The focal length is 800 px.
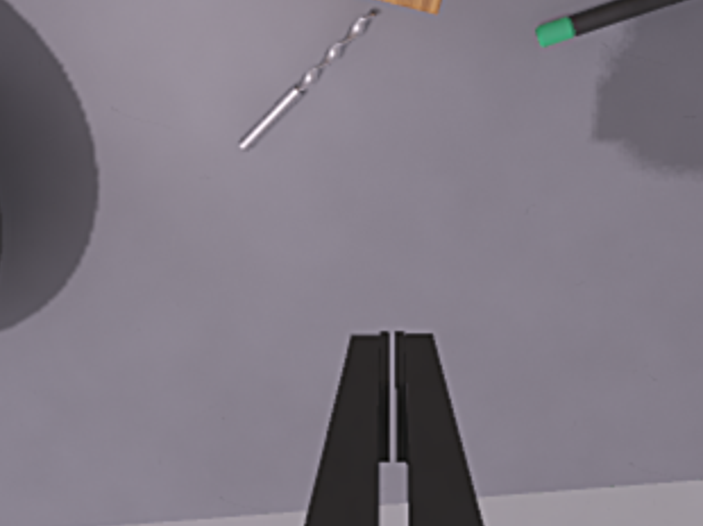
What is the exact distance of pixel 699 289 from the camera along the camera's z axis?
288mm

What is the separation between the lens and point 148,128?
0.931 feet

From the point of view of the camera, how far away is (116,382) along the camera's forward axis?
13.12 inches

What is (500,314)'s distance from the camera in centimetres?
30.1

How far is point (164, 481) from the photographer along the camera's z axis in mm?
353

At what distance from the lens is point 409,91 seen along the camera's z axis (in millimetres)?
267

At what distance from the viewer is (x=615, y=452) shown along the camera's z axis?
1.058 ft
